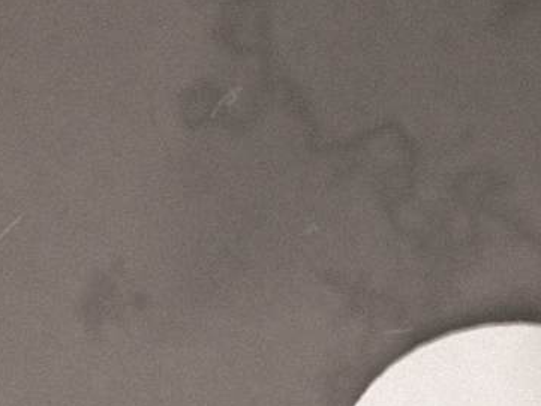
Prompt: Need depth of the spot at pixel (11, 123) from the camera.
Response: 16.7 centimeters

Prompt: For this image, determine the depth of the spot at pixel (334, 165).
Response: 14.6 centimeters

Prompt: What depth would a depth sensor at the camera report for the spot at pixel (230, 208)?
Response: 15.3 centimeters

Prompt: How far off is the spot at pixel (385, 146) from whoever took this picture?
Response: 14.3 centimeters

Prompt: Camera-to-spot at pixel (406, 185) range?
Response: 14.2 centimeters

Prompt: I want to know how far the spot at pixel (361, 292) is from the camera.
Response: 14.6 centimeters

